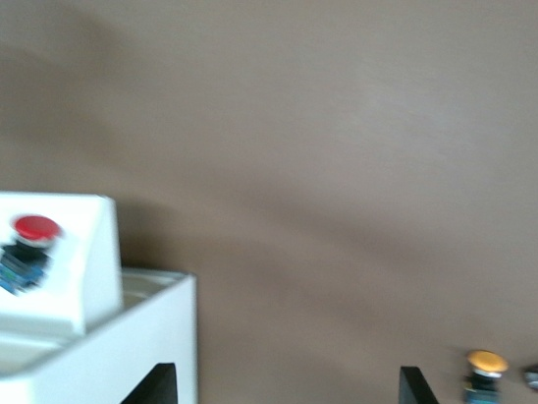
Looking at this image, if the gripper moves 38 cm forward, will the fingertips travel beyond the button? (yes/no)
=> Yes
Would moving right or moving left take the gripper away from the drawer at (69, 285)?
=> Right
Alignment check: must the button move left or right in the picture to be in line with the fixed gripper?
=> Right
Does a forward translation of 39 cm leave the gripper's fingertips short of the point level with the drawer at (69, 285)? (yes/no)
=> No
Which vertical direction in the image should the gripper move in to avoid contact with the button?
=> Down
